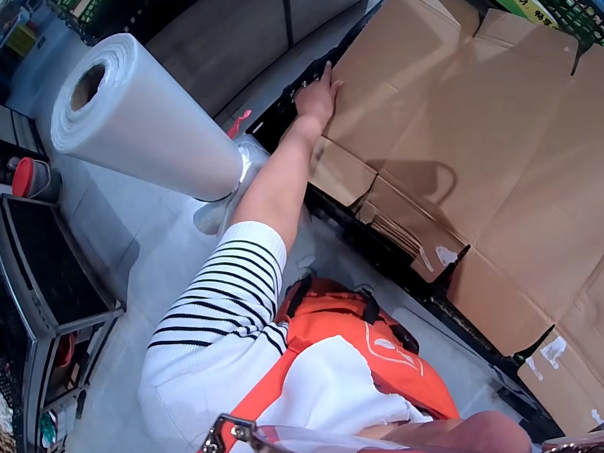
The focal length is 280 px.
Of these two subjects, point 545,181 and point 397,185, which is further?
point 397,185

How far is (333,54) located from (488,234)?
1.511 feet

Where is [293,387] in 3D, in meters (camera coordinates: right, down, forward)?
(-0.009, 0.115, 0.178)

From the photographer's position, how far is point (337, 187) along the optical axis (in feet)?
1.749

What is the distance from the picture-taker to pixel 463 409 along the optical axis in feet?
4.559

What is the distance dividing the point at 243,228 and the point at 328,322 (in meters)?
0.137

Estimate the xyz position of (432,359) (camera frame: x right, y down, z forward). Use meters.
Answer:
(0.780, 0.806, 1.441)

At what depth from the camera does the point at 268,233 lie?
29.5 centimetres

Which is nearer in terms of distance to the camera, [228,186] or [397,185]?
[228,186]

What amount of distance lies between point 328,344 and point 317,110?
404 mm

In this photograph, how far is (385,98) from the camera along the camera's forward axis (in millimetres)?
508

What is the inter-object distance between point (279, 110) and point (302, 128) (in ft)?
0.377

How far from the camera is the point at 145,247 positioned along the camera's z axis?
145.8 centimetres

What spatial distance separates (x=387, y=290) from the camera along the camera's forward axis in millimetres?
1407

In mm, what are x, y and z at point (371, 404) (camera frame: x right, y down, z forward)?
(48, 132, 174)

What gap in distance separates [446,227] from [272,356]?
0.378 m

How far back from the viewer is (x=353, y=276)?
4.728 ft

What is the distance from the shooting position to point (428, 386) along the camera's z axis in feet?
0.796

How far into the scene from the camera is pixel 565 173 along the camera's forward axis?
285 mm

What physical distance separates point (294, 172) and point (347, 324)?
0.211m
